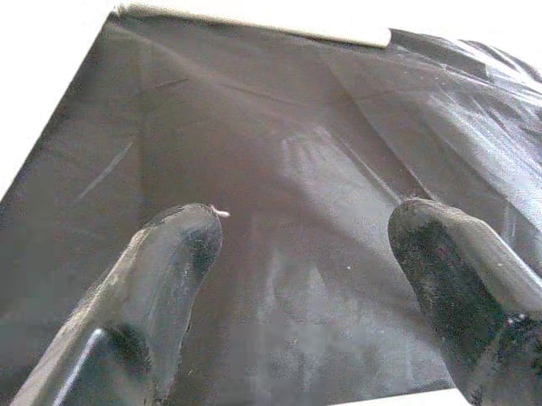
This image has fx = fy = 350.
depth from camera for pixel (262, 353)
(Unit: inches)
6.7 inches
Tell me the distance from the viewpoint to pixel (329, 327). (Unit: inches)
7.4 inches
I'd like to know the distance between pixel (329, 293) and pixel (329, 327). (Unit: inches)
0.8 inches
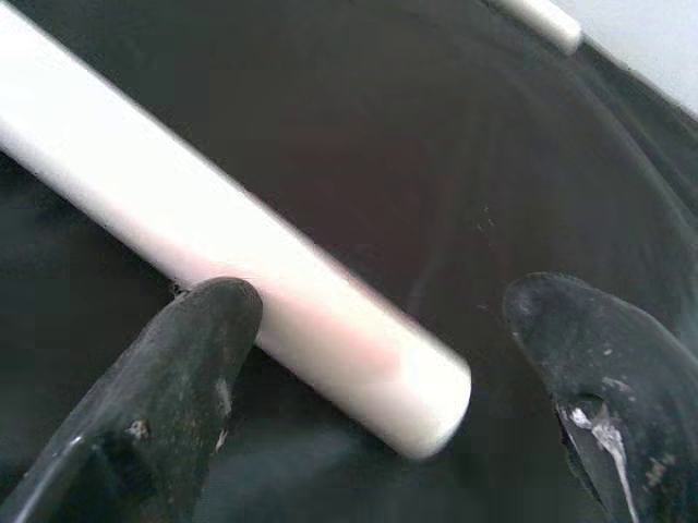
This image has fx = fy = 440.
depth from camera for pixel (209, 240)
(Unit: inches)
4.0 inches
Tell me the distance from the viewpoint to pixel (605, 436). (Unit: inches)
2.5 inches
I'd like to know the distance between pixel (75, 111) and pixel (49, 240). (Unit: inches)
1.3 inches
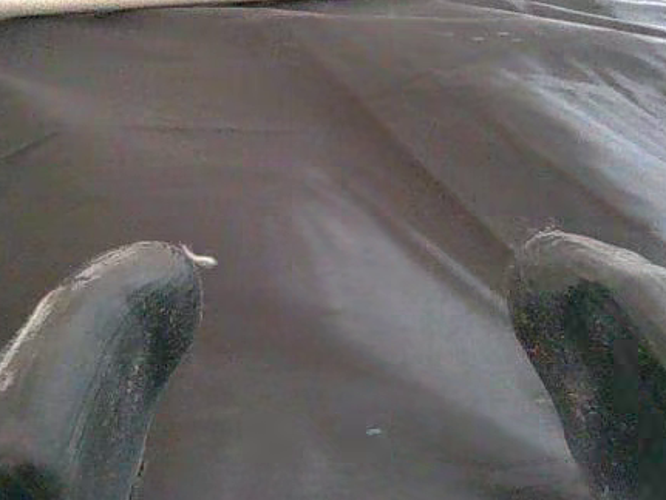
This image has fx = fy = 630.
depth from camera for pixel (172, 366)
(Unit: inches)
3.5 inches
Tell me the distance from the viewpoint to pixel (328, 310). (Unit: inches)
8.6 inches
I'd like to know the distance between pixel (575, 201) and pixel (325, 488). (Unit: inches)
6.2 inches
